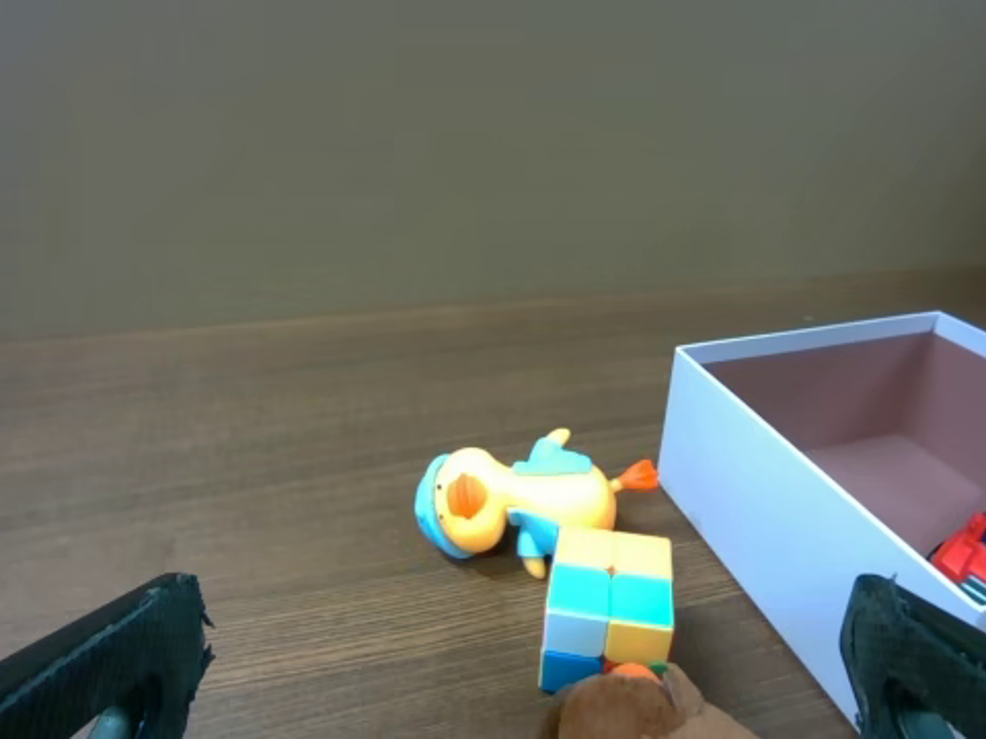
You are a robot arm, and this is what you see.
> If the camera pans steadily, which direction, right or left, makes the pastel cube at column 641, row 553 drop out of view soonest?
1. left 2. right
1.
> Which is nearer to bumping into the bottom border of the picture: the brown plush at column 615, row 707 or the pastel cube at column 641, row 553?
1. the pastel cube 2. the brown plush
2.
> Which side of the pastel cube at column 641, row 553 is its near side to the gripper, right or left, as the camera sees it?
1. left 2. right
1.
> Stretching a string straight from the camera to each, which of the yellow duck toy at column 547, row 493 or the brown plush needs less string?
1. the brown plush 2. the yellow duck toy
1.
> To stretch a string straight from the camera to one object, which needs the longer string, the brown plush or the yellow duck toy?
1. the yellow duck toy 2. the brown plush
1.
